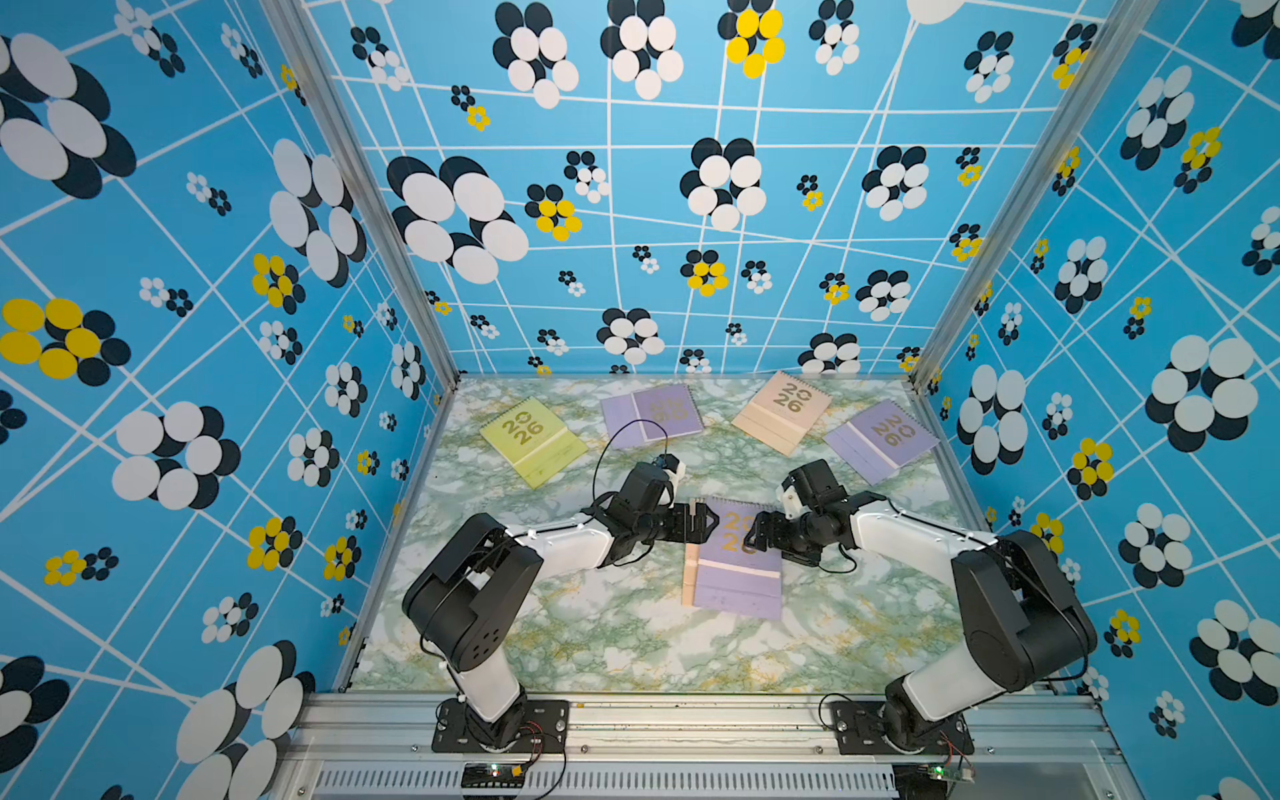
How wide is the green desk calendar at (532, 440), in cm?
14.3
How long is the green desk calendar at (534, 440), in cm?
20.4
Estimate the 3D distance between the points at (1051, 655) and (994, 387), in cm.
70.7
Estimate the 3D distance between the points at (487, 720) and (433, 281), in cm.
84.6
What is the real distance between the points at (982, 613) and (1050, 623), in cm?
6.1
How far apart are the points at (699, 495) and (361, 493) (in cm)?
64.6
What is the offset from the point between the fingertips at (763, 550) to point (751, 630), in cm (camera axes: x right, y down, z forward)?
-3.5, 11.9, -7.1
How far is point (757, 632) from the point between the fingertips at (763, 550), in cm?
14.4
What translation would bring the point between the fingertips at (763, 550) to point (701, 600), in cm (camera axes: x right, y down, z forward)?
-12.0, 7.5, -5.0
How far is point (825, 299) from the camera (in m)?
1.095
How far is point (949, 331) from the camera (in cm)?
112.0
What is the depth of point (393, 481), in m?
1.049
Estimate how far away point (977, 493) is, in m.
1.064
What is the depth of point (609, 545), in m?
0.658
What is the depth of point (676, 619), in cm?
86.2
